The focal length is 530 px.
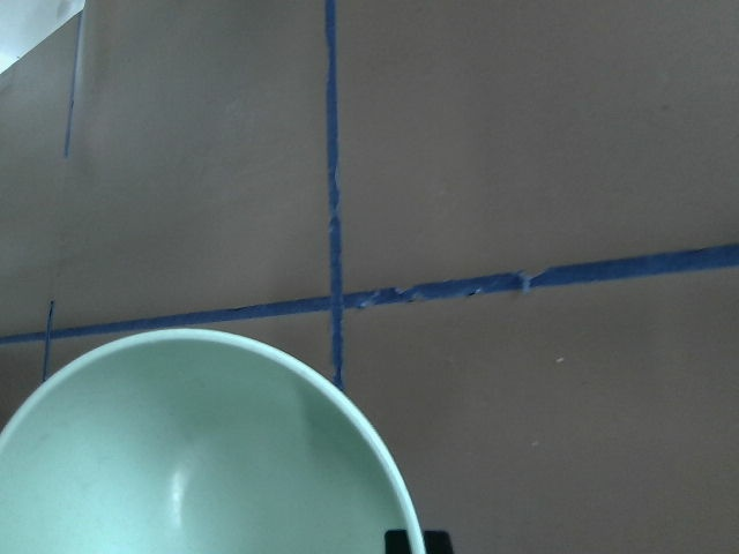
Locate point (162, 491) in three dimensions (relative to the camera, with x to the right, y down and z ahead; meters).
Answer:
(-0.074, 0.077, 0.189)

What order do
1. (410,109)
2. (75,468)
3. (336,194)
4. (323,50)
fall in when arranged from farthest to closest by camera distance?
(323,50) → (336,194) → (410,109) → (75,468)

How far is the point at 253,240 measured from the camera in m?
0.41

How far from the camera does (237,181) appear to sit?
43.4cm

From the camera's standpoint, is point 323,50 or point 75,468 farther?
point 323,50

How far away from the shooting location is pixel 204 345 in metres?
0.17

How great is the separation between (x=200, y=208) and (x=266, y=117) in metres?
0.10

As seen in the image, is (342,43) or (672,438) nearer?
(672,438)

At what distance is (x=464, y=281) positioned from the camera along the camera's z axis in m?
0.30

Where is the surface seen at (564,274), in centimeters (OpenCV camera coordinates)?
(9.8, -0.1, 27.1)

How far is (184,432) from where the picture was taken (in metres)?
0.19

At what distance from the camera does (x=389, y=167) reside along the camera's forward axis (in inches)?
13.60

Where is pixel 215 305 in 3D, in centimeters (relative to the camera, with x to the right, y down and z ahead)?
(-12.5, 2.4, 42.8)

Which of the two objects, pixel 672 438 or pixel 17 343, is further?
pixel 17 343

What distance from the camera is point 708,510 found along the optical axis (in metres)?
0.22

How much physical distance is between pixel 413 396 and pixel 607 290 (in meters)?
0.12

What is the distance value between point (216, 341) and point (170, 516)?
70 millimetres

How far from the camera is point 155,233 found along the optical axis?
19.41 inches

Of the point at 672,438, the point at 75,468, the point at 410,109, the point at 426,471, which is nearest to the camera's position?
the point at 75,468

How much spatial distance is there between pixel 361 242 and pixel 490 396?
0.13 m

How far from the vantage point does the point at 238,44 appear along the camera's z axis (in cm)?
45.9

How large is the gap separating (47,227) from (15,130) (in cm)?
20.9

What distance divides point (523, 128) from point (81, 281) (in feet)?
1.57
